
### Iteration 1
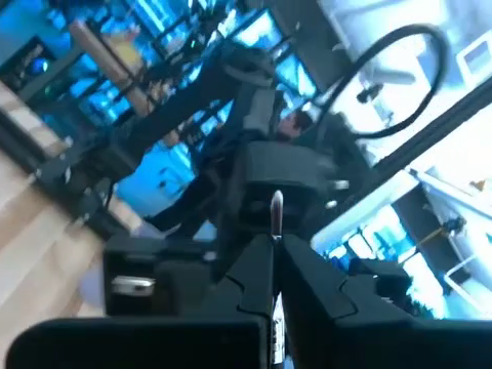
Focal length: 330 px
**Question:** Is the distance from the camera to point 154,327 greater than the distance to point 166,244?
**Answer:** nope

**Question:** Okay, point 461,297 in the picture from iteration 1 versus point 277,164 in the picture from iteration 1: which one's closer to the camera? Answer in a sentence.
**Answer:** Point 461,297 in the picture from iteration 1 and point 277,164 in the picture from iteration 1 differ in depth, and the closer of them is point 277,164 in the picture from iteration 1.


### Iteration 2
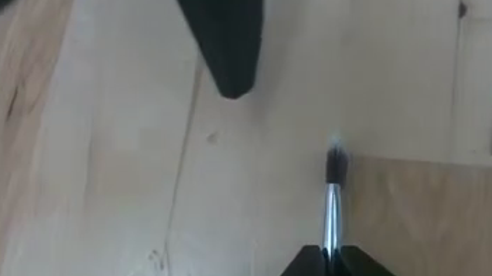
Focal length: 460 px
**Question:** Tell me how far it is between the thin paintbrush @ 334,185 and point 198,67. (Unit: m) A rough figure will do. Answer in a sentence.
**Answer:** The distance separating the thin paintbrush @ 334,185 and point 198,67 is roughly 0.05 m.

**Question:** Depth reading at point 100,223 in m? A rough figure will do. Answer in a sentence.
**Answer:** The image puts point 100,223 at a depth of 0.13 m.

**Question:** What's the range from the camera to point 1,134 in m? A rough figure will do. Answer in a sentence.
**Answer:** In camera coordinates, point 1,134 has a depth of 0.14 m.

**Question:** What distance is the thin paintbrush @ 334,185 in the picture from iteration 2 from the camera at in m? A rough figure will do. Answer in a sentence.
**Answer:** Relative to the camera, the thin paintbrush @ 334,185 in the picture from iteration 2 sits at a depth of 0.12 m.

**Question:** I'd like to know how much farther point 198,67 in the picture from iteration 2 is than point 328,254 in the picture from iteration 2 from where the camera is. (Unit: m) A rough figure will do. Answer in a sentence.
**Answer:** The depth of point 198,67 in the picture from iteration 2 exceeds that of point 328,254 in the picture from iteration 2 by 0.04 m.

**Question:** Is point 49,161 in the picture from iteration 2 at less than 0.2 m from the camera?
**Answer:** yep

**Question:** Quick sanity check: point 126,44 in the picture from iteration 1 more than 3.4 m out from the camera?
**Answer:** nope

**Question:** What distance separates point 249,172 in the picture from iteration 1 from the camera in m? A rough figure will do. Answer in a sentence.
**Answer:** The range from the camera to point 249,172 in the picture from iteration 1 is 0.18 m.

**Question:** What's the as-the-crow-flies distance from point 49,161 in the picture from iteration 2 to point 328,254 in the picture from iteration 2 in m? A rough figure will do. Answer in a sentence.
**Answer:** The distance from point 49,161 in the picture from iteration 2 to point 328,254 in the picture from iteration 2 is 0.08 m.

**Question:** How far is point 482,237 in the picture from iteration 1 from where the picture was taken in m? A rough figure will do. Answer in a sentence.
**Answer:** The camera is separated from point 482,237 in the picture from iteration 1 by 4.18 m.

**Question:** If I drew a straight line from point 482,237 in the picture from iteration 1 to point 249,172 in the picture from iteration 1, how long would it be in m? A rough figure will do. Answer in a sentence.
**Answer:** In the real scene, point 482,237 in the picture from iteration 1 and point 249,172 in the picture from iteration 1 are separated by 5.07 m, point to point.

